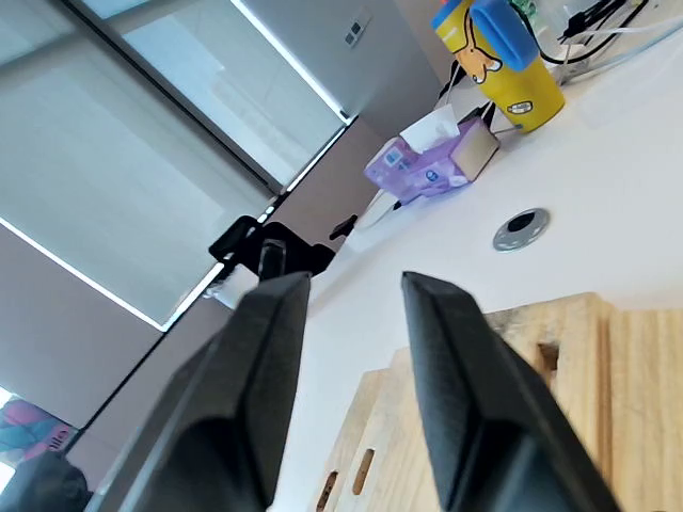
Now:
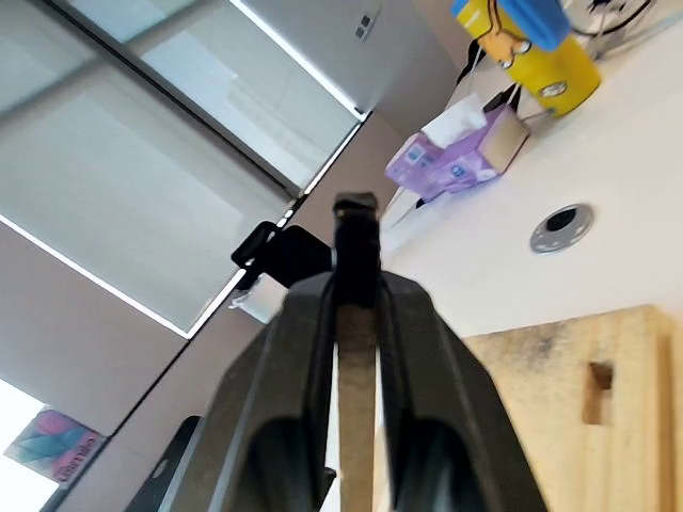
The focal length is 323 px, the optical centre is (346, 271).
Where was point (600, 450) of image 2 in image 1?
hidden
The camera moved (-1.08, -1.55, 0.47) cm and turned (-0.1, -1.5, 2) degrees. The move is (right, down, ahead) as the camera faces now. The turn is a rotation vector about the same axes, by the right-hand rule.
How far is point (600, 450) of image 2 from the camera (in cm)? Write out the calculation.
Match in image 1: hidden, so can't triangulate
Depth ≈ 14.9 cm
